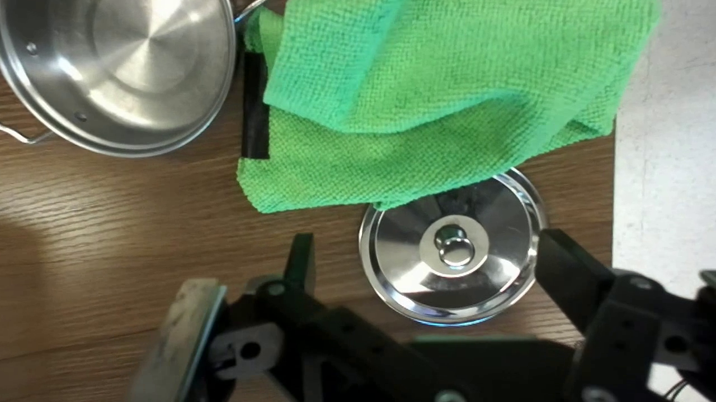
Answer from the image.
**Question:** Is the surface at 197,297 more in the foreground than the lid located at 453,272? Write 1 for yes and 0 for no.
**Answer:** 1

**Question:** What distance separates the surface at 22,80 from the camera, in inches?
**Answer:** 7.0 inches.

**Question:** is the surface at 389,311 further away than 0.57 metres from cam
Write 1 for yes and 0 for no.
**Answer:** 0

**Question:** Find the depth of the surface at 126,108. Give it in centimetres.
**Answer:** 20.4 centimetres.

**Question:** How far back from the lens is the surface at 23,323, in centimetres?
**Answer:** 25.4 centimetres.

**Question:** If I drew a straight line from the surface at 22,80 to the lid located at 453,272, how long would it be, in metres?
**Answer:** 0.223 metres.

